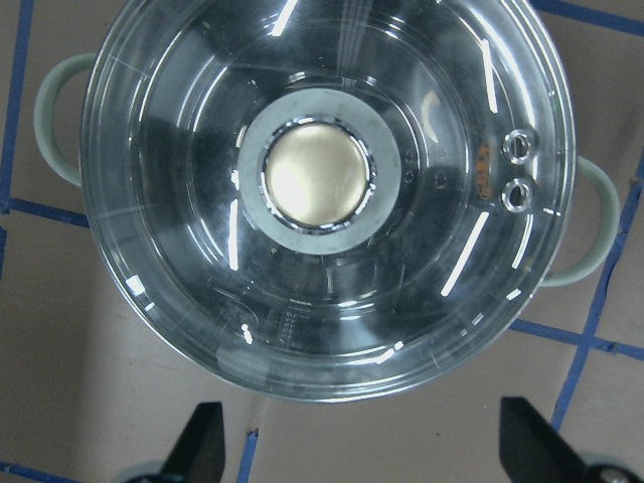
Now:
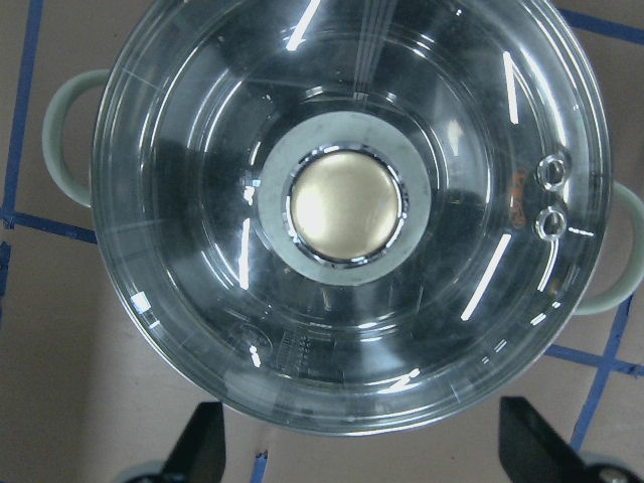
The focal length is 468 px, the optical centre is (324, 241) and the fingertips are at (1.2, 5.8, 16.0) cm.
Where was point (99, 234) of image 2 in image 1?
[89, 213]
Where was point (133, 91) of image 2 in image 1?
[119, 74]
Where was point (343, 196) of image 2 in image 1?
[313, 165]
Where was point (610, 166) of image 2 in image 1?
[574, 141]
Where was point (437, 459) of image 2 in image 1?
[423, 436]
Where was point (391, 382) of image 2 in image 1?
[374, 353]
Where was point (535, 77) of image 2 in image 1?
[504, 58]
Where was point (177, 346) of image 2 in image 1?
[172, 326]
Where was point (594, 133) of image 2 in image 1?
[559, 110]
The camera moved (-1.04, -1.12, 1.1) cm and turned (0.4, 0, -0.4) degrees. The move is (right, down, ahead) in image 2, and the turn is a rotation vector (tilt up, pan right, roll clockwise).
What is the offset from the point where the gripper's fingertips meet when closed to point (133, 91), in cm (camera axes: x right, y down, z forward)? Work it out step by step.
Match in image 1: (119, 74)
Lens distortion: small
With the camera's turn undone = (119, 74) rotated by (-0.4, 0, 0.4) degrees = (121, 76)
Disparity in y = 76 - 91 = -15 px
Pixels from centre = 76 - 241 = -165 px
Depth = (focal length * move down - pixels from centre * move ahead) / disparity = (468 * (-1.12) - (-165) * 1.1) / (-15) = (-524.16 - (-181.5)) / (-15) = -342.66 / (-15) = 22.8 cm
Right of the camera = (x - centre x) * depth / focal length = (133 - 324) * 22.8 / 468 = -9.3 cm
Down from the camera = (y - centre y) * depth / focal length = (91 - 241) * 22.8 / 468 = -7.3 cm
From the fingertips = (right, down, depth) - fingertips = (-9.3, -7.3, 22.8) - (1.2, 5.8, 16.0) = (-10.5, -13.1, 6.8) cm
Is that point where the fingertips would close? no
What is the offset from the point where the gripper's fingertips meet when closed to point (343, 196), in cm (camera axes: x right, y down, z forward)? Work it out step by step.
Match in image 1: (313, 165)
Lens distortion: small
With the camera's turn undone = (313, 165) rotated by (-0.4, 0, 0.4) degrees = (314, 168)
Disparity in x = 314 - 343 = -29 px
Pixels from centre = 314 - 324 = -10 px
Depth = (focal length * move right - pixels from centre * move ahead) / disparity = (468 * (-1.04) - (-10) * 1.1) / (-29) = (-486.72 - (-11)) / (-29) = -475.72 / (-29) = 16.4 cm
Right of the camera = (x - centre x) * depth / focal length = (343 - 324) * 16.4 / 468 = 0.7 cm
Down from the camera = (y - centre y) * depth / focal length = (196 - 241) * 16.4 / 468 = -1.6 cm
From the fingertips = (right, down, depth) - fingertips = (0.7, -1.6, 16.4) - (1.2, 5.8, 16.0) = (-0.5, -7.4, 0.4) cm
Is that point where the fingertips would close? no
